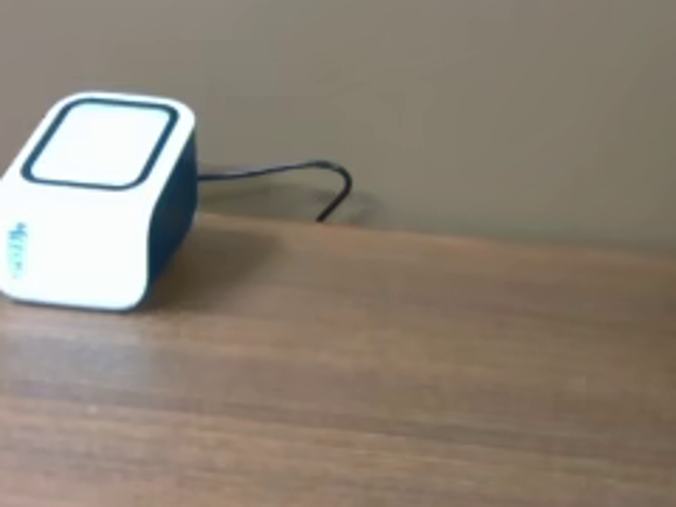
Next: depth of point (646, 142) minus depth of point (468, 392). Reply in plain English.
The front-to-back separation from point (468, 392) back to point (646, 142) is 14 cm.
Next: depth of point (590, 60) minus depth of point (240, 398). Reply in plain English.
The front-to-back separation from point (240, 398) back to point (590, 60) is 13 cm.
Next: depth of point (201, 128) minus depth of point (283, 412). Reply in plain English.
The front-to-back separation from point (283, 412) back to point (201, 128) is 21 cm.
Depth estimate for point (547, 238), please. Reply in plain English.
The depth of point (547, 238) is 64 cm.
Distance of point (283, 412) relative to point (468, 392)? Reply in plain English.
In the real scene, point (468, 392) and point (283, 412) are separated by 9 cm, point to point.
Q: distance between point (547, 238) and point (201, 128)? Reply in plain English.
Straight-line distance, point (547, 238) to point (201, 128): 25 cm.
Kindly provide the distance between point (590, 60) and point (646, 142). Reply in plain English.
The distance from point (590, 60) to point (646, 142) is 7 cm.
